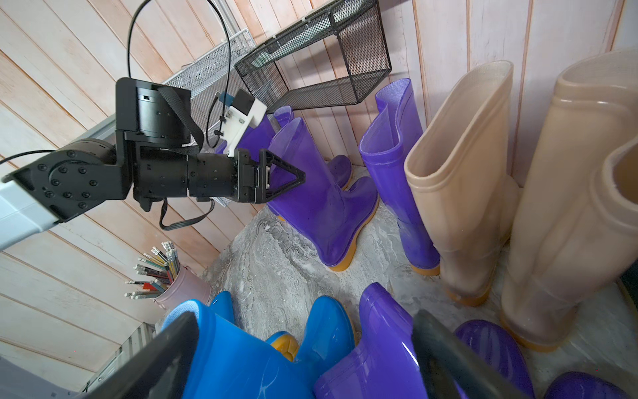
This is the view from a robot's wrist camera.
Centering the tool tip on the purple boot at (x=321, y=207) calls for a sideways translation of 2.5 centimeters right.
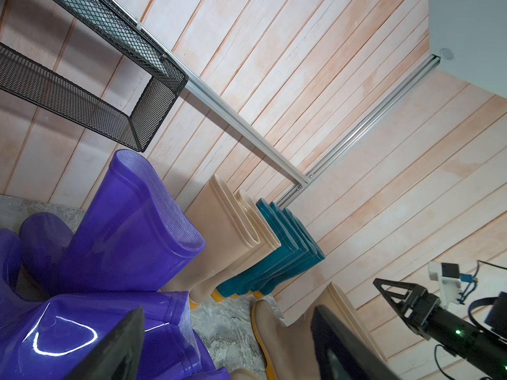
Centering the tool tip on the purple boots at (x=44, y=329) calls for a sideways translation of 18.5 centimeters left.
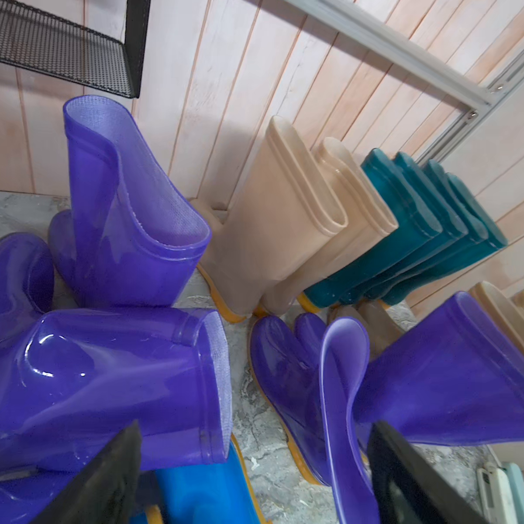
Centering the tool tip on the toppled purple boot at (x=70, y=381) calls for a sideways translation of 14.7 centimeters left.
